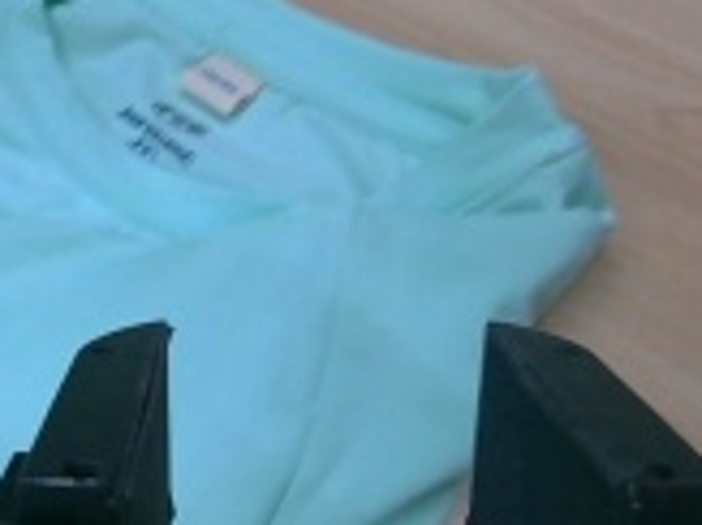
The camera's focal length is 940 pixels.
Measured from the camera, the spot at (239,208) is one hundred ninety millimetres away.
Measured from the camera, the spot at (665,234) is one hundred ninety-seven millimetres away.
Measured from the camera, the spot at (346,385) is one hundred sixty-four millimetres away.
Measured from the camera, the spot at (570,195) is one hundred eighty-one millimetres away.
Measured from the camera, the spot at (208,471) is one hundred sixty millimetres away.
